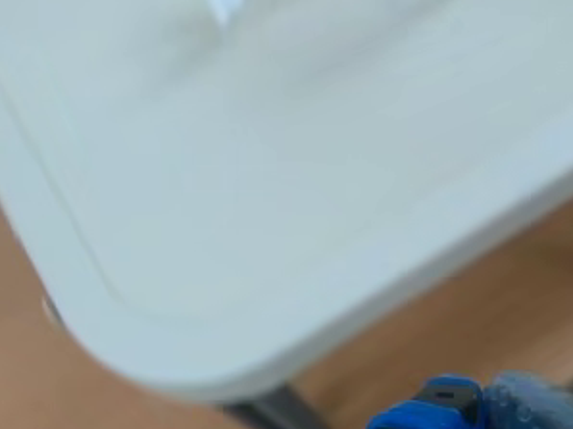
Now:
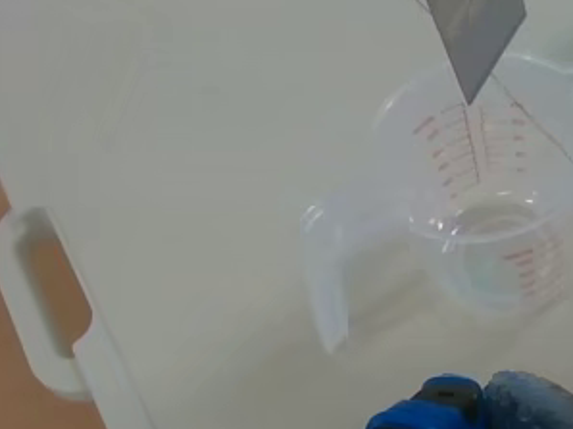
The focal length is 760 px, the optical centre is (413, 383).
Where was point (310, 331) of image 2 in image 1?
[200, 0]
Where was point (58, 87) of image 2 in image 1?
out of view
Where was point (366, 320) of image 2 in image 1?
out of view
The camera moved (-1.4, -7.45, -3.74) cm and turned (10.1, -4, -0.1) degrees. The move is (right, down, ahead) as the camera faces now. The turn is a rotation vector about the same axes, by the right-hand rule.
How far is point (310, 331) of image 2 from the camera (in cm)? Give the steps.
In image 1: (200, 0)
Lens distortion: small
With the camera's turn undone = (200, 0) rotated by (-10.1, 4, 0.1) degrees = (269, 160)
Disparity in y = 160 − 331 = -171 px
Pixels from centre = 160 − 383 = -223 px
Depth = (focal length × move down − pixels from centre × move ahead) / disparity = (760 × (-7.45) − (-223) × (-3.74)) / (-171) = (-5662 − 834.02) / (-171) = -6496.02 / (-171) = 38.0 cm
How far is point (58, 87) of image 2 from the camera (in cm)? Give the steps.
In image 1: out of view, so can't triangulate
Depth ≈ 48.0 cm
